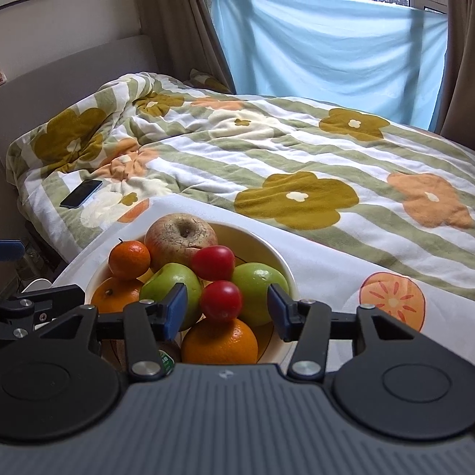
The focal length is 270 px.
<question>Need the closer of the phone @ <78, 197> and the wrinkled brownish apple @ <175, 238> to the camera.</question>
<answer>the wrinkled brownish apple</answer>
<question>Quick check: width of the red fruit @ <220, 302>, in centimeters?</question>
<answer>about 3.0 centimeters</answer>
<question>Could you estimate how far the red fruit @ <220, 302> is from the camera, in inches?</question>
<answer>about 7.1 inches</answer>
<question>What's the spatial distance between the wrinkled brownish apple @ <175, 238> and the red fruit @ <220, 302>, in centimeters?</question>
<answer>about 8.2 centimeters</answer>
